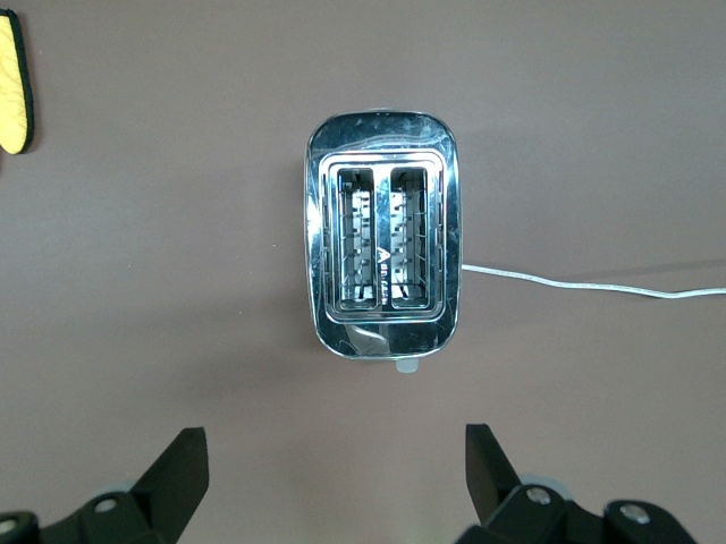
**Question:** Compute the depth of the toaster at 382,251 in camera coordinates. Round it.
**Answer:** 17 inches

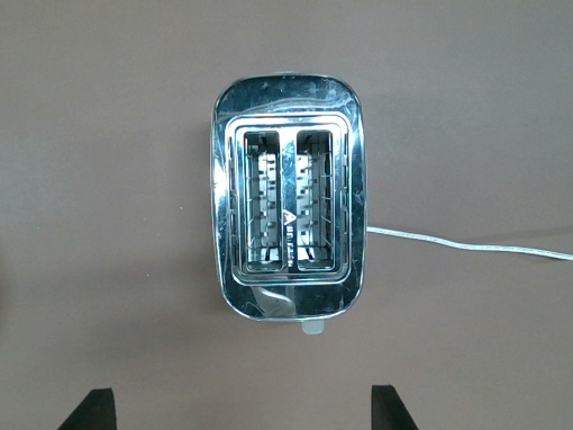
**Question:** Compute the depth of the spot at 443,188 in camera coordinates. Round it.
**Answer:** 24 inches

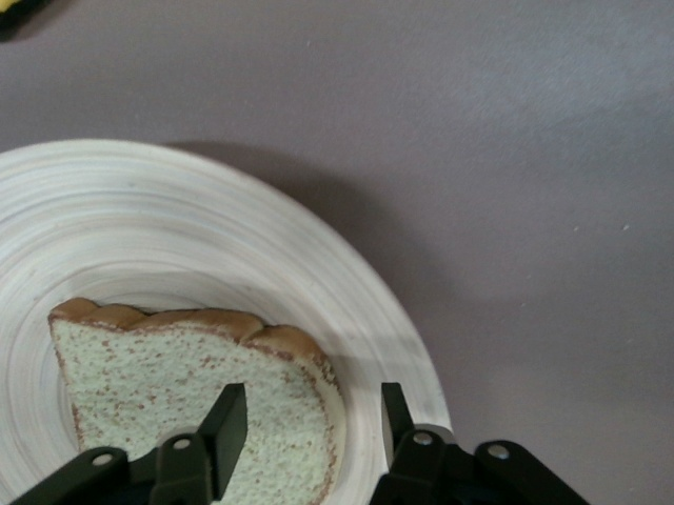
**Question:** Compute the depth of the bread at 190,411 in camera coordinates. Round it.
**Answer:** 7 inches

